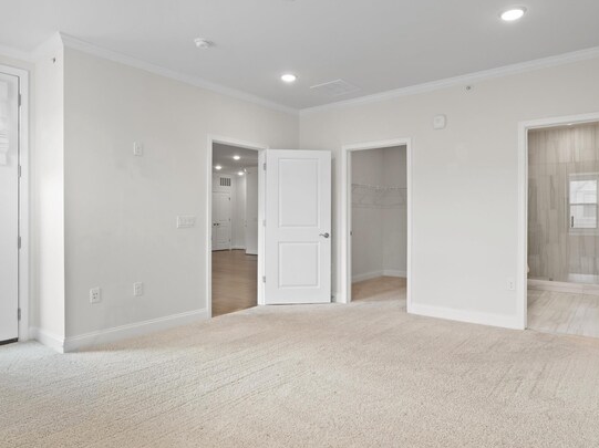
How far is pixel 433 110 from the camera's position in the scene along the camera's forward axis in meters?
4.63

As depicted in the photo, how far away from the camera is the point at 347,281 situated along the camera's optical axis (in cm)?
539

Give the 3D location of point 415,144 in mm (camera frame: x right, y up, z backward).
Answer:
(1348, 923, -4776)

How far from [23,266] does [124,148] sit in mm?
1387

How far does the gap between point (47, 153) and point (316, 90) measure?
9.34 feet

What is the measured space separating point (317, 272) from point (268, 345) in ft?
6.21

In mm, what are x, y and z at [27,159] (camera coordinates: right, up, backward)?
(-2459, 582, -3824)

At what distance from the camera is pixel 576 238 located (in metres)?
6.47

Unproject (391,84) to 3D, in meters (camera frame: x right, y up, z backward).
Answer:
(1.04, 1.57, -4.65)

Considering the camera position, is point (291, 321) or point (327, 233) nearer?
point (291, 321)

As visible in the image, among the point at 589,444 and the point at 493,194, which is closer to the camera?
the point at 589,444

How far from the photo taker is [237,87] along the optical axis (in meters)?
4.81

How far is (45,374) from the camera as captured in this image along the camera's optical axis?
3.03 m

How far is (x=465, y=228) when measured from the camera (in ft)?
14.5

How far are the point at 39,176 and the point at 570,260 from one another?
7.23m

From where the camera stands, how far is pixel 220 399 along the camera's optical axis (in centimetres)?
257

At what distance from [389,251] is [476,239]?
11.1 feet

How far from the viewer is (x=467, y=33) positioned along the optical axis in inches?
132

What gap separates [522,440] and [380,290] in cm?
412

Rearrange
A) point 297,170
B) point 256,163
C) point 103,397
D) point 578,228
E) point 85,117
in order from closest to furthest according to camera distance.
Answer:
1. point 103,397
2. point 85,117
3. point 297,170
4. point 578,228
5. point 256,163

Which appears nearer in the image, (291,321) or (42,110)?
(42,110)

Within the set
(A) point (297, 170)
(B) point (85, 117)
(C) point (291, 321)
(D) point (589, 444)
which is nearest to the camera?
(D) point (589, 444)

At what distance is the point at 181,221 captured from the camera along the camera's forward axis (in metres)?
4.37
